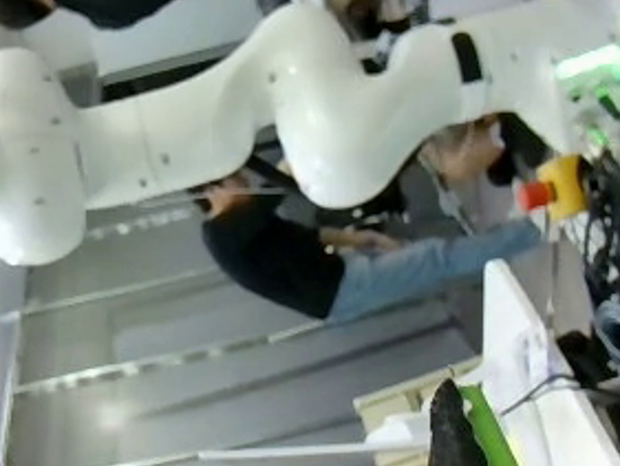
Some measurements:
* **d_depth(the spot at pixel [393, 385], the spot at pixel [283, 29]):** 3048 millimetres
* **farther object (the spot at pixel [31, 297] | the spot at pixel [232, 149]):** the spot at pixel [31, 297]
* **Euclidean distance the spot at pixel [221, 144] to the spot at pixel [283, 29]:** 144 millimetres
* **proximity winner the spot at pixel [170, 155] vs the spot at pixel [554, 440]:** the spot at pixel [170, 155]
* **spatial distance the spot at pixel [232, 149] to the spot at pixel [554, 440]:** 584 millimetres
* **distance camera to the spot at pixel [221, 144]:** 851 millimetres
